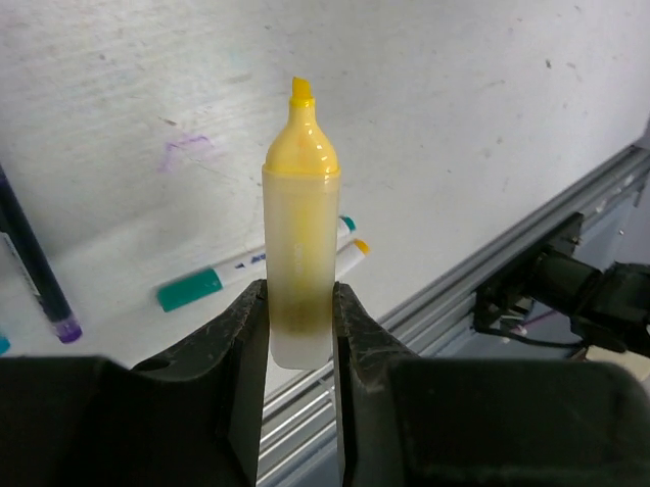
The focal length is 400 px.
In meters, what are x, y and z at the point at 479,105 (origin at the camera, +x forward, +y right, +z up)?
(0.298, 0.115, 0.102)

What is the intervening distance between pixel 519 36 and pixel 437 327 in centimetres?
26.7

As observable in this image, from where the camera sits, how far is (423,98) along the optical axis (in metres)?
0.259

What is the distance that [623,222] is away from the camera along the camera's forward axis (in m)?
0.643

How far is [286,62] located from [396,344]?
0.506ft

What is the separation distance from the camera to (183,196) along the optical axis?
0.618ft

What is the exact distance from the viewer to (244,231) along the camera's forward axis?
8.56 inches

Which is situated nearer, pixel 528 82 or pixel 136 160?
pixel 136 160

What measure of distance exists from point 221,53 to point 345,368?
150mm

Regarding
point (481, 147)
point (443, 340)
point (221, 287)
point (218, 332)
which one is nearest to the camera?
point (218, 332)

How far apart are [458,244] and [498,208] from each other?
5.8 cm

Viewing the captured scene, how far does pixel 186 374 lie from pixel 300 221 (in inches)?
2.44

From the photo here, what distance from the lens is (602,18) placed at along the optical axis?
353mm

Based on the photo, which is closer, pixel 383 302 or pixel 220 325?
pixel 220 325

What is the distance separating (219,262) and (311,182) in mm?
117

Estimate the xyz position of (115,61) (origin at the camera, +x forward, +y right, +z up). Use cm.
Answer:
(15.0, -8.0, 6.9)

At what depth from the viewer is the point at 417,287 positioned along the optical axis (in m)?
0.349

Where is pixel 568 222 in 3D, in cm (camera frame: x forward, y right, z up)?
(49.4, 29.9, 2.6)

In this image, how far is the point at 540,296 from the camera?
1.523 feet

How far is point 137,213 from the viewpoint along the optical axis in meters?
0.179

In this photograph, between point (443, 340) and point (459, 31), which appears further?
point (443, 340)

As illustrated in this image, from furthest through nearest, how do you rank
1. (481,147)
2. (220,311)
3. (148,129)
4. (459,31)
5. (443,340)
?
1. (443,340)
2. (481,147)
3. (459,31)
4. (220,311)
5. (148,129)

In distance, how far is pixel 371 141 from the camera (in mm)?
247
